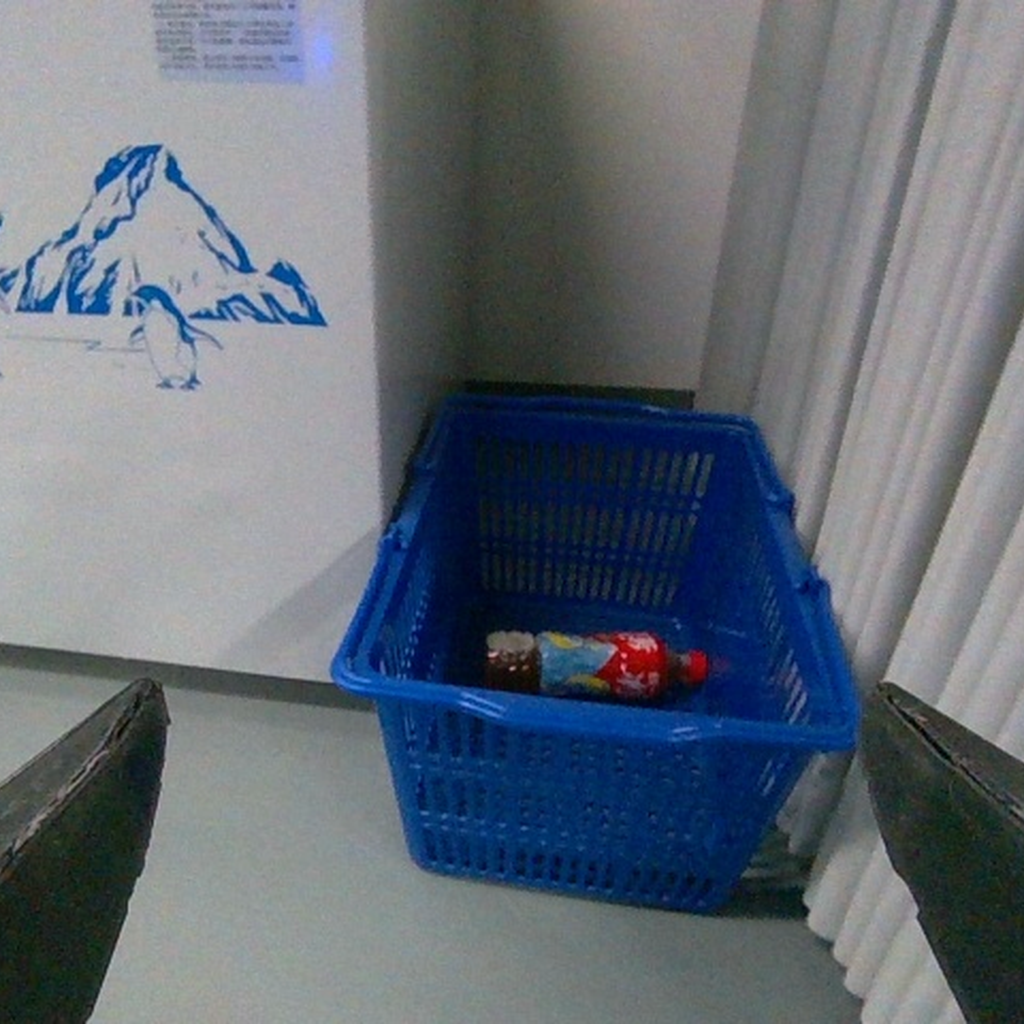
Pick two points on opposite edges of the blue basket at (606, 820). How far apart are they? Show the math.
True span ≈ 33.6 cm
Edges: (357, 610), (851, 686)
Span in pixels = √((851 - 357)² + (686 - 610)²) = 500 px
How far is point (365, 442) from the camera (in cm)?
68.5
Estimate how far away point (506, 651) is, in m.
0.847
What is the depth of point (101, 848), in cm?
8.5
